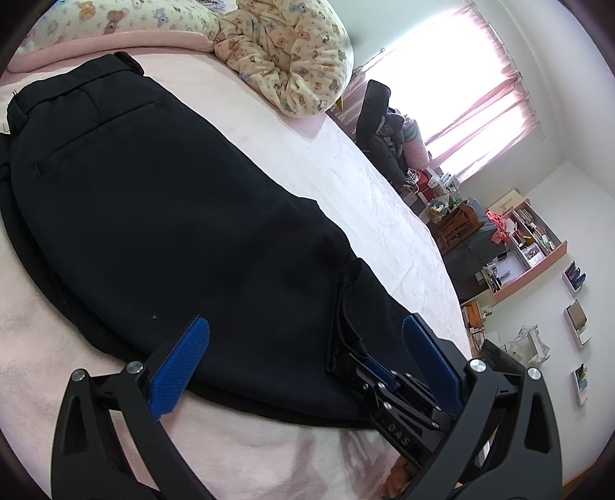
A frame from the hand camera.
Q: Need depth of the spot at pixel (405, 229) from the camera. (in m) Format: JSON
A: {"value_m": 0.83}
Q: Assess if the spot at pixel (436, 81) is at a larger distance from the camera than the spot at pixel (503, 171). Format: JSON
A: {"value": false}
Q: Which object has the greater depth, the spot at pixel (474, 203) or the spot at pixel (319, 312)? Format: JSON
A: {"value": "spot at pixel (474, 203)"}
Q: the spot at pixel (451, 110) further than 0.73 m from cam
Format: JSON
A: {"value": true}
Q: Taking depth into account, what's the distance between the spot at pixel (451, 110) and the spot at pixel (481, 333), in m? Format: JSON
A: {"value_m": 2.07}
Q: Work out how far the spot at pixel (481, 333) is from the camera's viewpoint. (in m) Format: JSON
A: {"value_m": 1.66}
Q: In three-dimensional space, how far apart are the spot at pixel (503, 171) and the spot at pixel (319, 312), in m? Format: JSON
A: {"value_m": 2.98}
